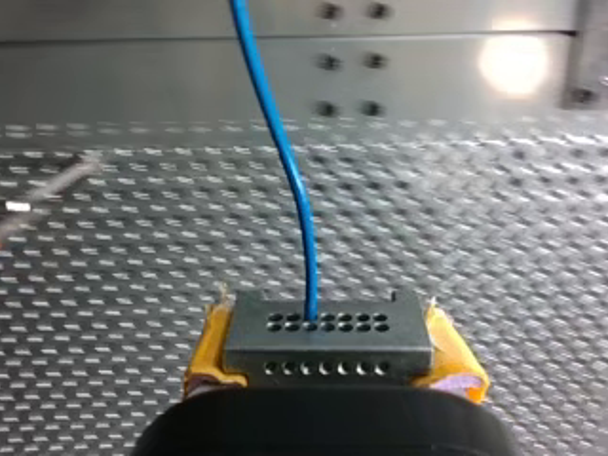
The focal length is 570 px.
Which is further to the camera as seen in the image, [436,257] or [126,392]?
[126,392]

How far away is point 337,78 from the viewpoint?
0.379 m

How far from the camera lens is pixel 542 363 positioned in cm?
45.0

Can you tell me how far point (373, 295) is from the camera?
430 millimetres

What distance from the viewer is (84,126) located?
0.388 metres

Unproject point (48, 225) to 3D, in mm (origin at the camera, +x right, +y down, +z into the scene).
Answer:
(-179, -2, 409)

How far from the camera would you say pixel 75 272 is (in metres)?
0.421

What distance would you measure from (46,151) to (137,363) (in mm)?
171

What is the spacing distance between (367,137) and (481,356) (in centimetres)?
19.8

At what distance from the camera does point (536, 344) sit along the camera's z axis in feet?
1.460

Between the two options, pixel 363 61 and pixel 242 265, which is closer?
pixel 363 61

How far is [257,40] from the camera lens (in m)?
0.372

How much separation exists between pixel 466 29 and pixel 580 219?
6.34 inches

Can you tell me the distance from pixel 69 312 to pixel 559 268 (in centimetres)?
36.7

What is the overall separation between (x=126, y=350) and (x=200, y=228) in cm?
11.6

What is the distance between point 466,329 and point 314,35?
24.5 cm

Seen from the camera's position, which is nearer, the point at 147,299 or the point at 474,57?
the point at 474,57

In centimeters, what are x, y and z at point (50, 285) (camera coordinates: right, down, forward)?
(-18.5, 4.2, 42.3)

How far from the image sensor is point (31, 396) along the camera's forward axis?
1.485ft

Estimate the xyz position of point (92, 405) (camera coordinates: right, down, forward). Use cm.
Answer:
(-16.8, 14.1, 45.6)

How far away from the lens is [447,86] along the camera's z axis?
1.250 ft
